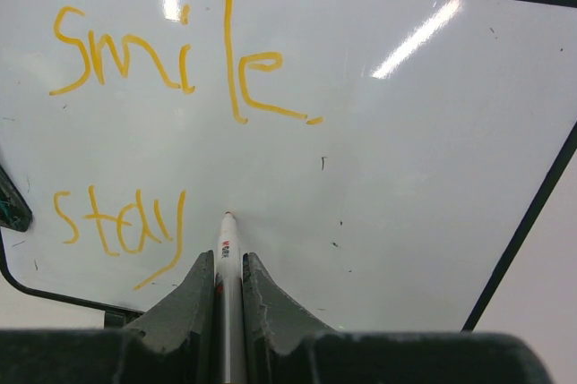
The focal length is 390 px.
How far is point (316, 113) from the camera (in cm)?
20.8
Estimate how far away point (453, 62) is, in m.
0.19
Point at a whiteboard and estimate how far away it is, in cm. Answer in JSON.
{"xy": [360, 121], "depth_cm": 20.7}
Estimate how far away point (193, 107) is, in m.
0.21
